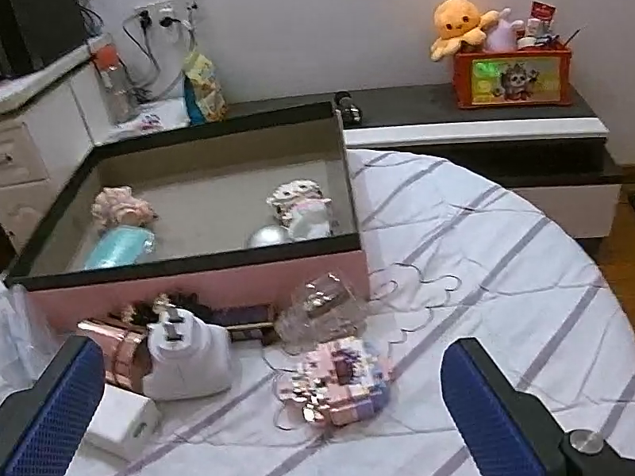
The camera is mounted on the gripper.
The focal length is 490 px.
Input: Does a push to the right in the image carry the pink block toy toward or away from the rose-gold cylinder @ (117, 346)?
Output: away from
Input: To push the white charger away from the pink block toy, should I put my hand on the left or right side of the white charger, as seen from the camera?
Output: right
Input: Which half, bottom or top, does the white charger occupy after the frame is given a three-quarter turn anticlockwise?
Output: top
